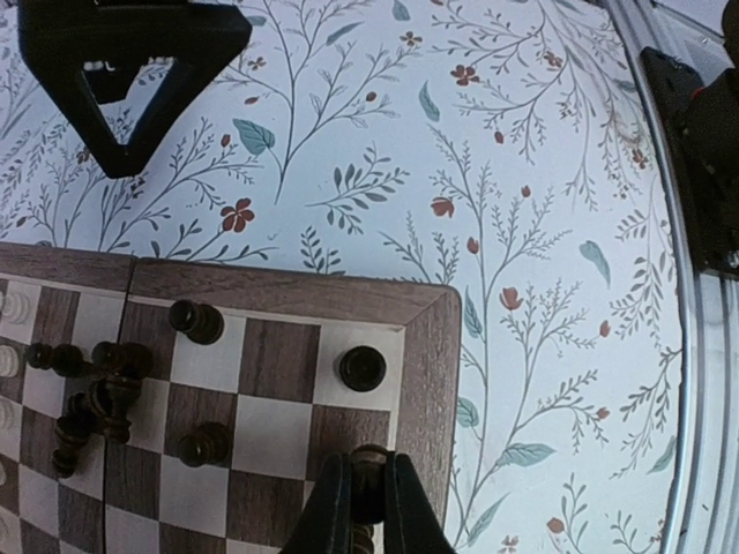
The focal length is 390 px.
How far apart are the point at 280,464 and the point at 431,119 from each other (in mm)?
190

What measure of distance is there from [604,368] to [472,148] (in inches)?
5.43

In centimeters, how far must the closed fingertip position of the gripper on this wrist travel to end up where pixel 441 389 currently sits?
6.0

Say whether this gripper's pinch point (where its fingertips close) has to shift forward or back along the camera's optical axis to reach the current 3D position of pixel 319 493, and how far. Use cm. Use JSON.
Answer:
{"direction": "back", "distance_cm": 2.2}

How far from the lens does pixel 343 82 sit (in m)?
0.22

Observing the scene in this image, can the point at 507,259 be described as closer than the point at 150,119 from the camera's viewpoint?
No

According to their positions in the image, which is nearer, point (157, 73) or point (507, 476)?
point (507, 476)

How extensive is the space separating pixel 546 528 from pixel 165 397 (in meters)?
0.18

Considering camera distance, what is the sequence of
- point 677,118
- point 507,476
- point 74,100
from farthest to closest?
point 677,118, point 507,476, point 74,100

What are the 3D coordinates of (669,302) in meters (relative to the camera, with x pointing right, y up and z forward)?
(0.177, -0.018, 0.183)

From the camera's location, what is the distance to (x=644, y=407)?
16.6 cm

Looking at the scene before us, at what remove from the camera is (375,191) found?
0.20 meters

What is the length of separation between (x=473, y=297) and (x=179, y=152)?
0.585 ft

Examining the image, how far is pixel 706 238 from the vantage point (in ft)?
0.62

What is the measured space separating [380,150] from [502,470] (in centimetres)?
17.2

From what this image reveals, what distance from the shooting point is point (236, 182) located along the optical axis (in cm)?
19.6

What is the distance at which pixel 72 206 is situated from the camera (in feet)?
0.63

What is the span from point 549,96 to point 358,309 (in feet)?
0.63

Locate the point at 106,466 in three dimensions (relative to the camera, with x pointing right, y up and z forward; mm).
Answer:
(-111, -84, 129)

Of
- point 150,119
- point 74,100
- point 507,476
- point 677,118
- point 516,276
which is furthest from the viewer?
point 677,118

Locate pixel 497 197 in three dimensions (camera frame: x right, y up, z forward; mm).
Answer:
(69, 39, 198)

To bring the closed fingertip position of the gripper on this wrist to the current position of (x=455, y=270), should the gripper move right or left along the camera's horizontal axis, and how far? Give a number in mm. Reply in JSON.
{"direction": "right", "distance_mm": 42}

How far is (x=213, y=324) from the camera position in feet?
0.46

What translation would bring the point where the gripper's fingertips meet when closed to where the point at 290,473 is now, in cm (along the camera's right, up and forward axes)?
(-2.9, -2.5, 4.1)

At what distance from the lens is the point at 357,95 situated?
21.5cm

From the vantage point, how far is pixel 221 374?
144 millimetres

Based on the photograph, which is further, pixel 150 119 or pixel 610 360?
pixel 610 360
